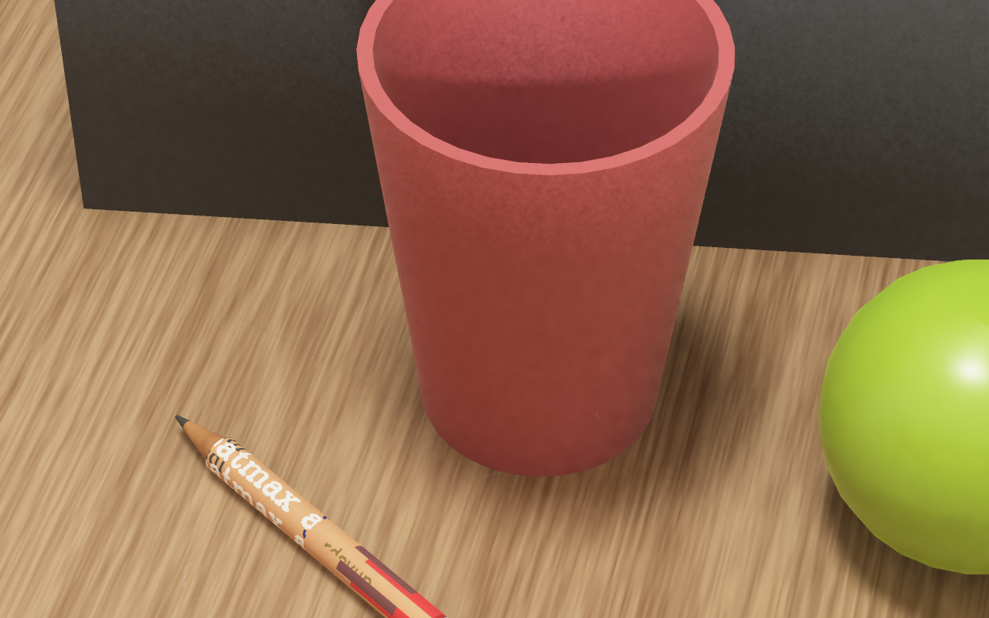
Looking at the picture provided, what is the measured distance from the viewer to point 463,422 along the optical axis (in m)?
0.556

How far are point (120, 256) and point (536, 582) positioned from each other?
0.428 feet

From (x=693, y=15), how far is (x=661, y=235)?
0.045m

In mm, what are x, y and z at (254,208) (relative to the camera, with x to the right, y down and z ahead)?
(-54, -22, 614)

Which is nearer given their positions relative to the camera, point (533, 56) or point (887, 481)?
point (887, 481)

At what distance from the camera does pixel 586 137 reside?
56.3 centimetres

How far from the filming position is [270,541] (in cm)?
54.9

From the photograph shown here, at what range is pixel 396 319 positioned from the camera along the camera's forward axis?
59.4cm

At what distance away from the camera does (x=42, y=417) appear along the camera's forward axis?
57.3 centimetres

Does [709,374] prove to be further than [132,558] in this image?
Yes

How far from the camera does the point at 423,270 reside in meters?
0.526

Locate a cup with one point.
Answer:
(536,246)

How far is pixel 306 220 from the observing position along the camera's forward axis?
24.22 inches

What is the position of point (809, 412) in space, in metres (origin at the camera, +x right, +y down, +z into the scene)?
(0.066, 0.022, 0.574)

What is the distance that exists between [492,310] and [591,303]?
0.019 m

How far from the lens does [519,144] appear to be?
56.6 cm

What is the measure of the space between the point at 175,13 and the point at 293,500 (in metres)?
0.108

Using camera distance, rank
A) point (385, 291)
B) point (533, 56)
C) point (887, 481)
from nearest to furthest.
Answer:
1. point (887, 481)
2. point (533, 56)
3. point (385, 291)
